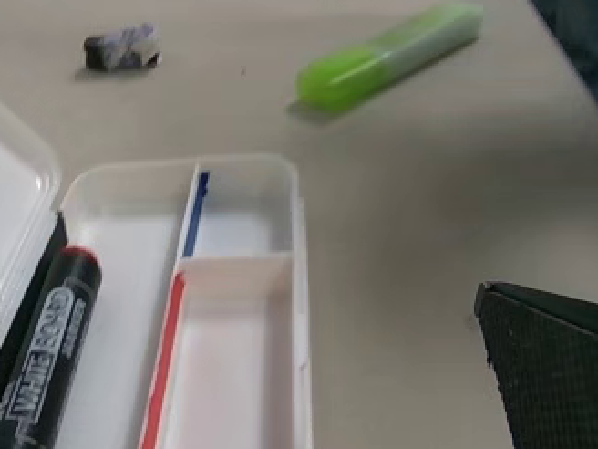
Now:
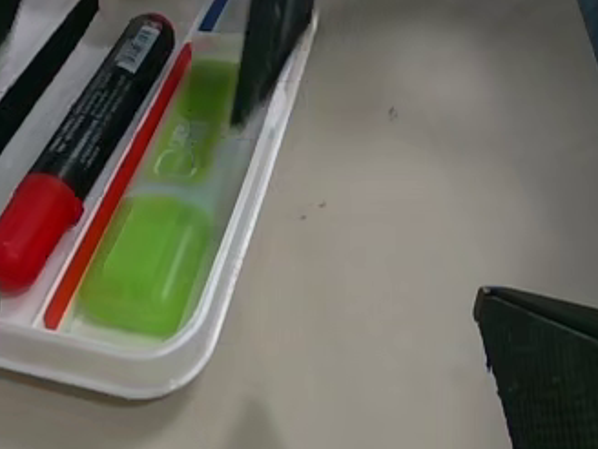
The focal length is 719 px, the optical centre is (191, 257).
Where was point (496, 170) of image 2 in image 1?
out of view
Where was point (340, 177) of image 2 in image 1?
[408, 432]
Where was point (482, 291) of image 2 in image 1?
on the gripper
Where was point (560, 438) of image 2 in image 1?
on the gripper
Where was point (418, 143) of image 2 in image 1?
hidden
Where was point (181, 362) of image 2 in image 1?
out of view
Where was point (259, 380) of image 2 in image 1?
out of view
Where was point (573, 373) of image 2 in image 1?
on the gripper
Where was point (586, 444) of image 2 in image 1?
on the gripper
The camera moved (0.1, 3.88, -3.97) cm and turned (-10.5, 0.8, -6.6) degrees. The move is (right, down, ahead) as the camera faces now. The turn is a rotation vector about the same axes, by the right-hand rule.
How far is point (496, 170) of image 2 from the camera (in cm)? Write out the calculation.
Match in image 1: out of view, so can't triangulate
Depth ≈ 21.5 cm
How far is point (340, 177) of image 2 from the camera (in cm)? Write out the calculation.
Match in image 1: (408, 432)
Lens distortion: small
Without the rotation = (408, 432) rotated by (10.5, -0.8, 6.6) degrees = (377, 319)
Shift in y = 319 - 177 = 142 px
Pixels from centre = 319 - 257 = 62 px
Depth = (focal length × move down - pixels from centre × move ahead) / shift = (719 × 3.88 - 62 × (-3.97)) / 142 = (2789.72 - (-246.14)) / 142 = 3035.86 / 142 = 21.4 cm
